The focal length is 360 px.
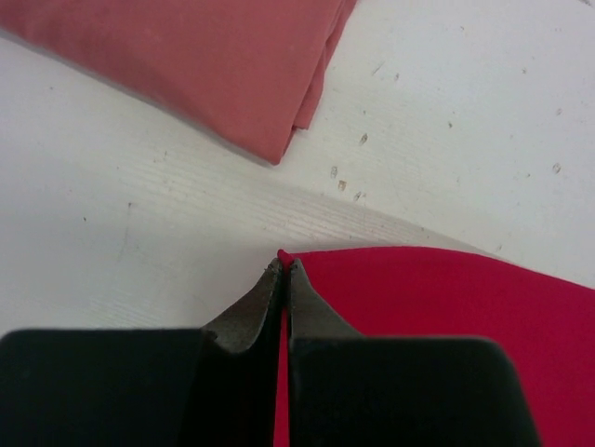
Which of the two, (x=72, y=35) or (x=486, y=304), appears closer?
(x=72, y=35)

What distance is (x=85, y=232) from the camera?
231 millimetres

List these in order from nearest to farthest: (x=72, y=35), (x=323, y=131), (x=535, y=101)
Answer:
(x=72, y=35) → (x=323, y=131) → (x=535, y=101)

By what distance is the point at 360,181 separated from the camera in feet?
0.860

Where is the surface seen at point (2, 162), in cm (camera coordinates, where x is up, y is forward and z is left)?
(4.0, 22.5, 18.9)

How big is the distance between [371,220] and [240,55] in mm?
139

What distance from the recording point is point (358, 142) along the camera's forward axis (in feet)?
0.863

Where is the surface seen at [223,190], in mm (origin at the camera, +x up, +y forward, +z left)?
(24, 246, 54)

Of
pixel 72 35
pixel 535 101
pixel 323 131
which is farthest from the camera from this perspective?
pixel 535 101

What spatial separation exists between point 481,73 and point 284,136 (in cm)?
17.2

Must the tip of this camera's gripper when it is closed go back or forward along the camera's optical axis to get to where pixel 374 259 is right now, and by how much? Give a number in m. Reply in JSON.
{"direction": "forward", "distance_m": 0.100}

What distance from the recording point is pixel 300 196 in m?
0.255

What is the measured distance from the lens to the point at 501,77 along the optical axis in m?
0.284

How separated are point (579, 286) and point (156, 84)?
34.2cm

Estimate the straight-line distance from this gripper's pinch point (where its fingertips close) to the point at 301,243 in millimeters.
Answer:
106

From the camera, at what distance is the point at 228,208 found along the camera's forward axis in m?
0.246

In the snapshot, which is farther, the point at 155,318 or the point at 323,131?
the point at 323,131

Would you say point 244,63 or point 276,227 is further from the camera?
point 276,227

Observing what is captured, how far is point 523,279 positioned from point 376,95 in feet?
0.584

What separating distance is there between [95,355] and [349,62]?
27.1 centimetres

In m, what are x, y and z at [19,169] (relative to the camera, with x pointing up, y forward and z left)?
(0.036, 0.226, 0.179)

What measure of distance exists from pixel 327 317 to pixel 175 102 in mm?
180

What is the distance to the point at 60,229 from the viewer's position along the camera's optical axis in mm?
229

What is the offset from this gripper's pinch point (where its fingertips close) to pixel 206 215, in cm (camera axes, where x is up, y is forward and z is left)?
(3.2, 9.5, 5.7)

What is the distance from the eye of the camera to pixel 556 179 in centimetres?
28.9

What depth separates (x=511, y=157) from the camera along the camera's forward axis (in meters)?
0.283

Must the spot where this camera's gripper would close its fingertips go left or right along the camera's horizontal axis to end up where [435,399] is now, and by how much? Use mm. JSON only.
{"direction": "right", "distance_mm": 19}
